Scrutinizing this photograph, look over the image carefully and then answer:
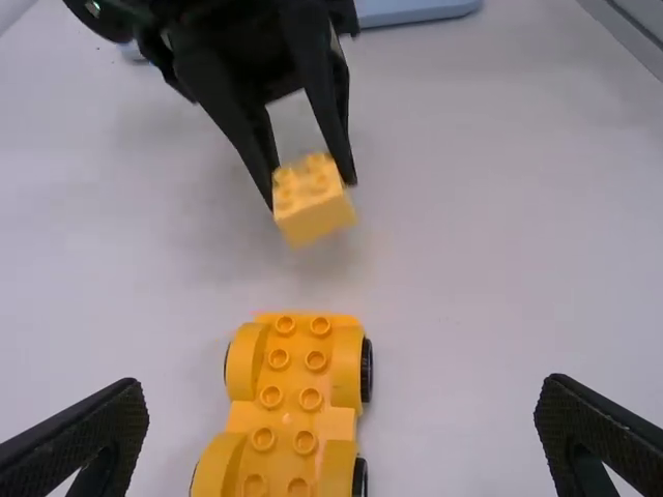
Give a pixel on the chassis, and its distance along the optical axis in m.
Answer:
(295,415), 0.158 m

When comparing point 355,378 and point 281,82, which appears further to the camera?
point 281,82

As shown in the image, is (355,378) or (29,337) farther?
(29,337)

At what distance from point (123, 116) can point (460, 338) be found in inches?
13.32

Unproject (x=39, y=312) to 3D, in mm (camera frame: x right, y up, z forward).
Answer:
(-173, -35, 231)

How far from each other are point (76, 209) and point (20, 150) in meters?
0.115

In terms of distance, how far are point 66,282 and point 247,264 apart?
11.2 cm

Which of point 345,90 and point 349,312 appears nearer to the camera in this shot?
point 345,90

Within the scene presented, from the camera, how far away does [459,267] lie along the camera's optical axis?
0.716 feet

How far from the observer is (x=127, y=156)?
0.317 m

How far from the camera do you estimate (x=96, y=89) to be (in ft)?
1.290

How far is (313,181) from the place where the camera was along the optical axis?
0.181m

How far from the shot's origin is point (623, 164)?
0.826ft

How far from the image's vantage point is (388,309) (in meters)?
0.207

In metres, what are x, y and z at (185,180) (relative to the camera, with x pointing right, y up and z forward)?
(-0.111, 0.052, 0.290)

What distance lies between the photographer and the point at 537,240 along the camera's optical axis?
0.223 meters

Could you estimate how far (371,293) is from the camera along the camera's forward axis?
21.4 centimetres

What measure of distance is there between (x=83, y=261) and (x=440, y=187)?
0.755ft
